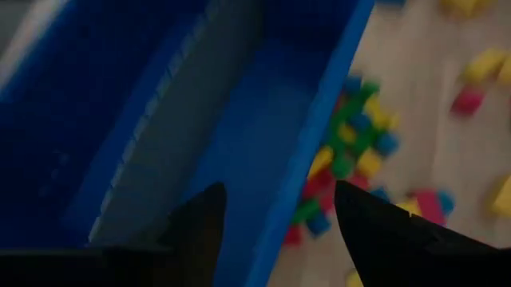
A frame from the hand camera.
fingertips to the green block at (309,207) under 8.5 inches? Return a boolean. -> false
Looking at the image, does the yellow block at (323,158) sit to the right of the end effector? Return a boolean. -> true
sideways offset the blue block at (318,223) vs gripper
[inches] -> Looks like 4 inches to the right.
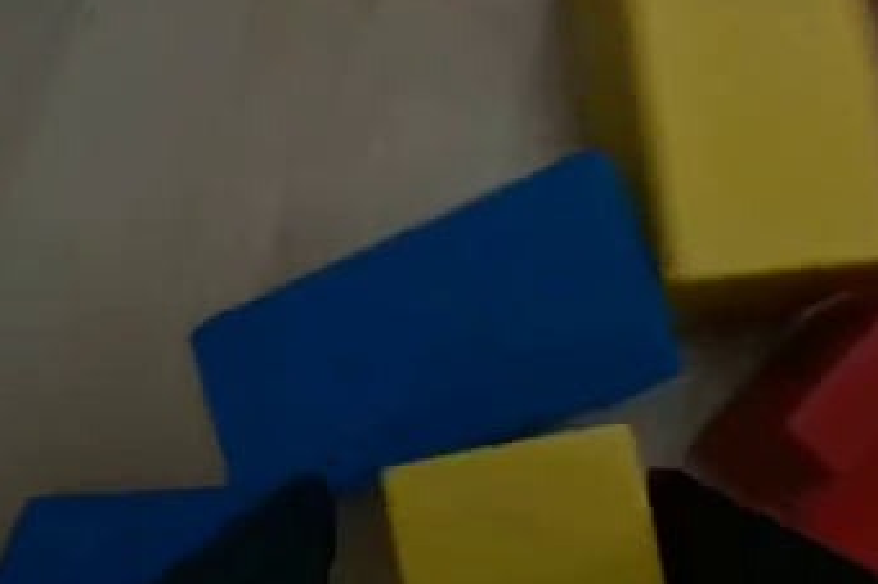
fingertips to the blue block at (487,328) under 0.5 inches? Return a boolean. -> false
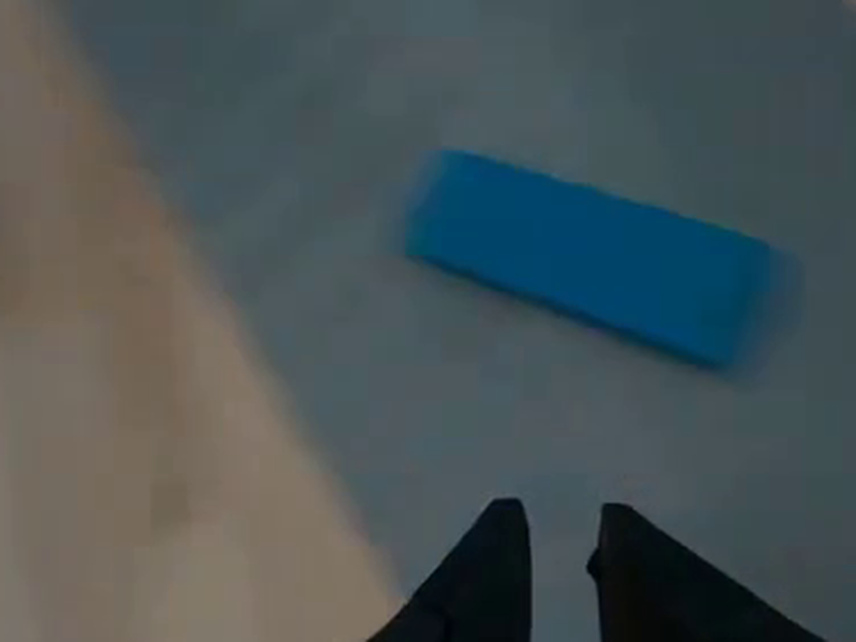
fingertips to the blue block at (638,269) under 7.9 inches? Return a boolean. -> true
